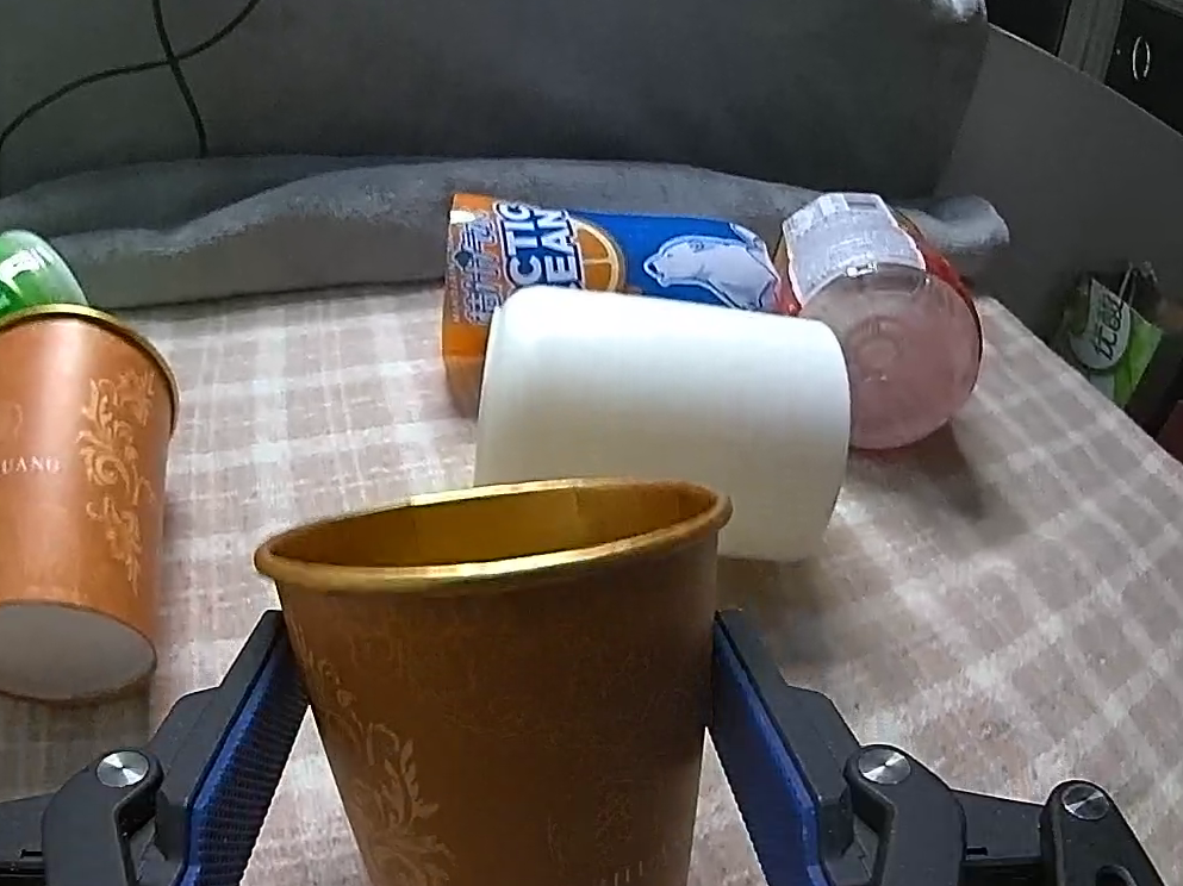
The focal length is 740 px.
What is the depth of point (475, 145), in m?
0.351
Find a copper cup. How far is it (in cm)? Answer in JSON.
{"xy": [502, 654], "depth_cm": 8.0}
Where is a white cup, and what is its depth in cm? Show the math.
Location: (627, 386)
Edge pixels: (481, 396), (847, 448)
Span in pixels = sqrt((847 - 481)^2 + (448 - 396)^2) = 370 px
True span ≈ 9.6 cm
Depth = focal length * true span / span in pixels = 740 * 9.6 / 370 = 19.2 cm
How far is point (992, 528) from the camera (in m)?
0.243
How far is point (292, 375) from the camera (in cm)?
27.4
